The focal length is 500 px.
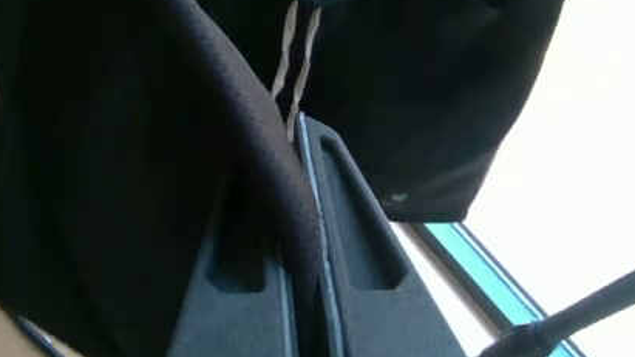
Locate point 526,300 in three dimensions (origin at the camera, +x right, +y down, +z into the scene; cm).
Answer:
(53.6, 31.6, 138.9)

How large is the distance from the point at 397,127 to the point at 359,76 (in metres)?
0.08

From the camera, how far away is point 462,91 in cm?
56.9

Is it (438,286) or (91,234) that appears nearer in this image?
(91,234)

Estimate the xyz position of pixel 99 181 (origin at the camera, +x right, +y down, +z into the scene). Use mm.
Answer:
(-74, 1, 162)

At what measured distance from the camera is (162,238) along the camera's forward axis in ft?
0.52

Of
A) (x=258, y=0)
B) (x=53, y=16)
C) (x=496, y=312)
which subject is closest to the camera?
(x=53, y=16)

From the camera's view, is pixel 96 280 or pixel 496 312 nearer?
pixel 96 280

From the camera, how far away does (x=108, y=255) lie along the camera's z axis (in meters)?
0.17

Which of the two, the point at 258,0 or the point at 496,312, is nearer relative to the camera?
the point at 258,0

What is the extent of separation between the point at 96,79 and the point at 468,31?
0.46 m

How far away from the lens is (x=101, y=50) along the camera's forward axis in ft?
0.47

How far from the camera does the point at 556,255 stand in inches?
54.83

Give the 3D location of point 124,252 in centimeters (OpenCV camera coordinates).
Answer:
(-6.7, 2.6, 16.8)

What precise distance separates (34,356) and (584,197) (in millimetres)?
1378

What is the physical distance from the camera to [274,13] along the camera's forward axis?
46.0cm

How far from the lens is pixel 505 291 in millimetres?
1396

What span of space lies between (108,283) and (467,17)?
459 mm

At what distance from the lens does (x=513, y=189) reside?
4.813ft

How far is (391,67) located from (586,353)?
3.714ft

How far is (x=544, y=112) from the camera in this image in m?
1.31

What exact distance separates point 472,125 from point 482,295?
912 mm

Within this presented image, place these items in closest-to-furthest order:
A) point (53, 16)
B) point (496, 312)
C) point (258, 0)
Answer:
point (53, 16), point (258, 0), point (496, 312)
